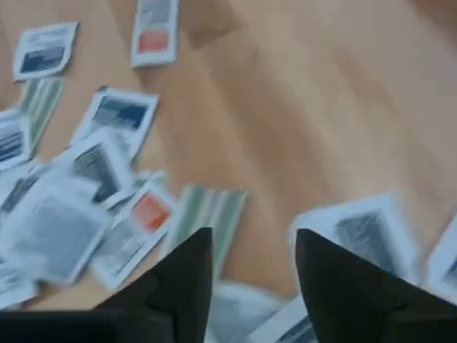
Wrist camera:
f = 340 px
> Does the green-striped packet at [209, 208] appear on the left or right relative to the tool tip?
left
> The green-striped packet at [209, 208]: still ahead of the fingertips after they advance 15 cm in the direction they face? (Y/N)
N
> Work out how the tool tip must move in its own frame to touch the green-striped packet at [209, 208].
1.9 cm left, 2.3 cm down and 7.6 cm forward
